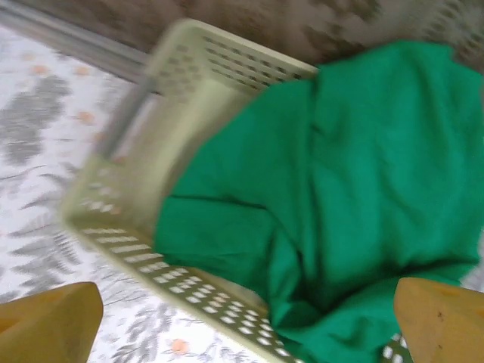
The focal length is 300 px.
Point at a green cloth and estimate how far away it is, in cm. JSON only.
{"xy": [338, 189], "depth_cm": 19.4}
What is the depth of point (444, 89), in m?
0.175
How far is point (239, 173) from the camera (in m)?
0.239
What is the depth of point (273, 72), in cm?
25.6
